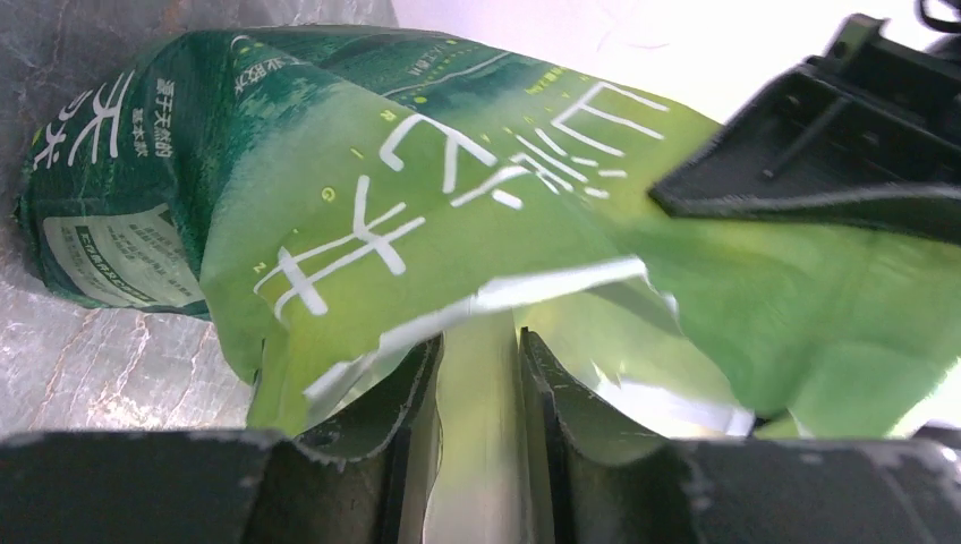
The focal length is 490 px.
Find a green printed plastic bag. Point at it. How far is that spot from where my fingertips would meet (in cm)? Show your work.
Where the fingertips would meet: at (482, 334), depth ≈ 14.9 cm
Green printed plastic bag: at (415, 181), depth ≈ 12.6 cm
Forward = object depth - fingertip depth = 12.6 - 14.9 = -2.3 cm
Right of the fingertips ≈ -1.7 cm
Down from the fingertips ≈ -4.2 cm
Total distance = √(forward² + right² + down²) = √((-2.3)² + (-1.7)² + (-4.2)²) = 5.1 cm
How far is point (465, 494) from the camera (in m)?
0.108
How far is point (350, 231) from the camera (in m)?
0.121
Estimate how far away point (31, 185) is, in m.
0.182
